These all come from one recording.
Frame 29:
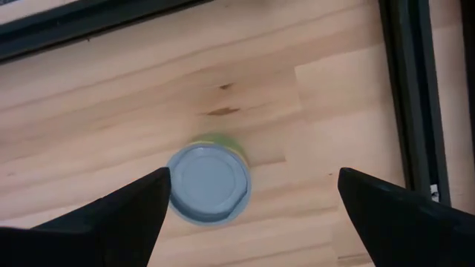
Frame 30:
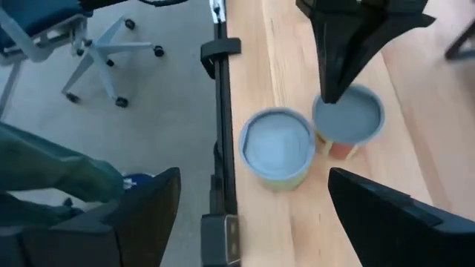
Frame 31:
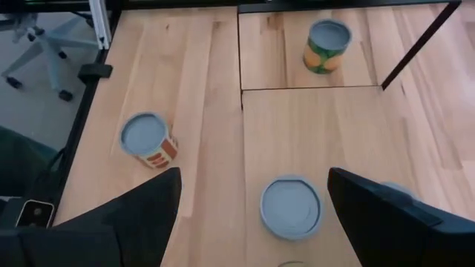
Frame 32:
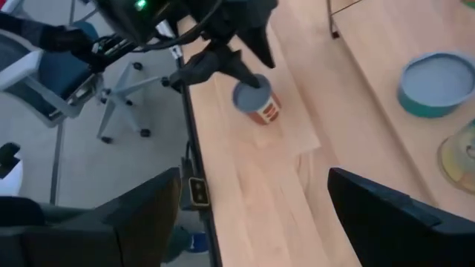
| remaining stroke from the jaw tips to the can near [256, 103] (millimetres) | 252 |
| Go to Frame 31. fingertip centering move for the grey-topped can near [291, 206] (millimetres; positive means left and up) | -49, -105 |
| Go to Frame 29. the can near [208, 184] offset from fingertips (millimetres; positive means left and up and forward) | +31, -44, +64 |
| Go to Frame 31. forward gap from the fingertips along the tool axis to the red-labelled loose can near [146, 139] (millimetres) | 196 |
